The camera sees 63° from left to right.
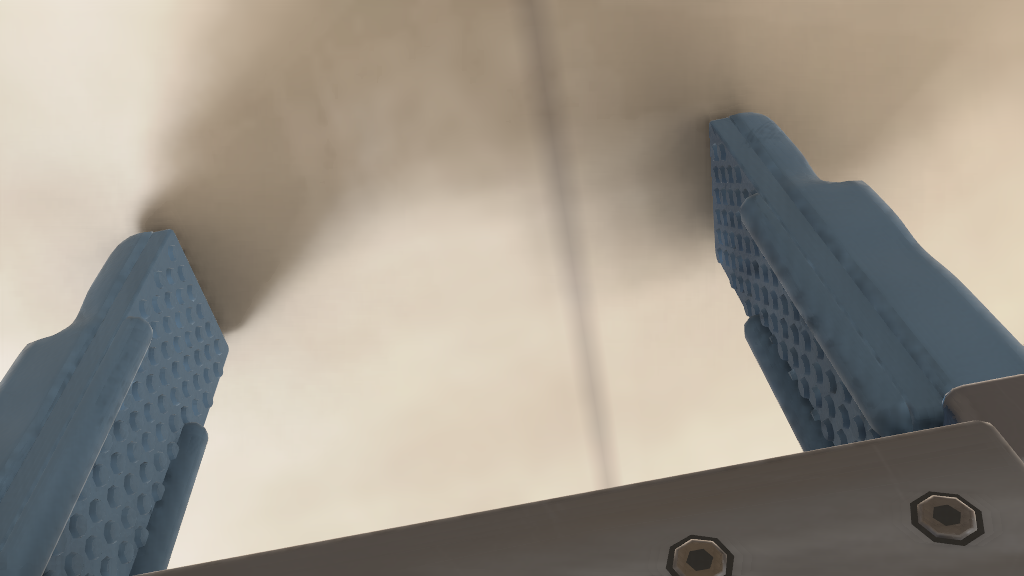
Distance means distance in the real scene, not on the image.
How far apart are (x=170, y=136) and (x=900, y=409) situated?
11.8 cm

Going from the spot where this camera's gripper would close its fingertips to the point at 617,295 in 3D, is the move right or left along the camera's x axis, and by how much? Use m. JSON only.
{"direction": "right", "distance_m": 0.032}

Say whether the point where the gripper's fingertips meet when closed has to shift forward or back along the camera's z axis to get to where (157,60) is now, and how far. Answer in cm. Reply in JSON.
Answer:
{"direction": "back", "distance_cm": 1.9}

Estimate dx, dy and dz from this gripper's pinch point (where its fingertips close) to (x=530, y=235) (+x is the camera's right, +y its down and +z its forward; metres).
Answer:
(0.014, -0.001, 0.005)

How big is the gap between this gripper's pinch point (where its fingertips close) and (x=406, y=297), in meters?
0.018

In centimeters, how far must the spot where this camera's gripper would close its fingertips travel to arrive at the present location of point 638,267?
3.7

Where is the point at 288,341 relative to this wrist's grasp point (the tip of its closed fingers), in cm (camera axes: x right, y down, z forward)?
(-3.4, 1.9, 1.4)

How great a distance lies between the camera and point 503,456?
0.624 feet

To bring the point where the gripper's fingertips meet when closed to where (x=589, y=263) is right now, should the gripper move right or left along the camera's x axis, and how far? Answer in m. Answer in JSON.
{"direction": "right", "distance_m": 0.026}

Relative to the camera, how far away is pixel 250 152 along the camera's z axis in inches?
5.65

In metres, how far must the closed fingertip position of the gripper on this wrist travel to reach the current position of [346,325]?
0.030

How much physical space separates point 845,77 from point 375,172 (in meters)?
0.083

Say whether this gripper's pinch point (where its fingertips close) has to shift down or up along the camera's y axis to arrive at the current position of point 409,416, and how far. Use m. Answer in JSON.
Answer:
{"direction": "down", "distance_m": 0.036}

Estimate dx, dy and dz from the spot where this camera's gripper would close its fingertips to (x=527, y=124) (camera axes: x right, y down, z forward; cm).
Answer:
(1.3, -2.0, -0.8)

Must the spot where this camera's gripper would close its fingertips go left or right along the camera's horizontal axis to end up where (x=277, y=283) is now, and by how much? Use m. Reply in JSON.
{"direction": "left", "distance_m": 0.034}

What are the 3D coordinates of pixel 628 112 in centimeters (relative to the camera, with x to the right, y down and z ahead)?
(2.0, -3.0, 14.5)

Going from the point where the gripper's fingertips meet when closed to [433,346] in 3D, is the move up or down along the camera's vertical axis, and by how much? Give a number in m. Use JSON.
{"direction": "down", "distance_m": 0.021}

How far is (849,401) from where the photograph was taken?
9.9 centimetres

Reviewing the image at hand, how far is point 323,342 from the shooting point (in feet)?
0.551

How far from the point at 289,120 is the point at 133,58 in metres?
0.025
